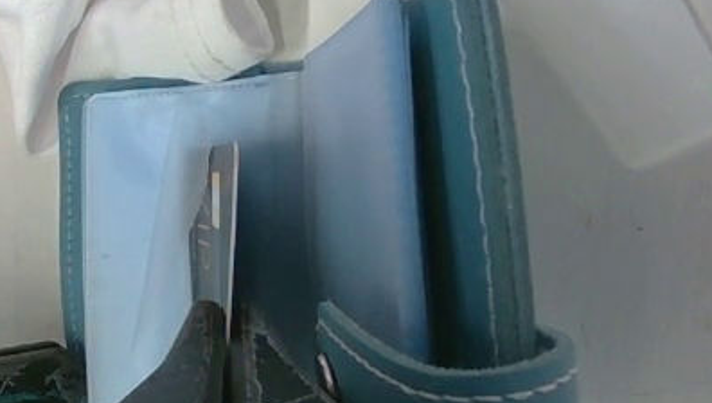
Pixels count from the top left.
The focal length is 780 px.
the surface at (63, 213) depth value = 18.1 cm.
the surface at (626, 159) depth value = 10.5 cm.
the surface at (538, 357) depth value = 9.9 cm.
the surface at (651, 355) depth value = 13.6 cm.
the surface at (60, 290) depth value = 20.0 cm.
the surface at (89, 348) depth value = 17.8 cm.
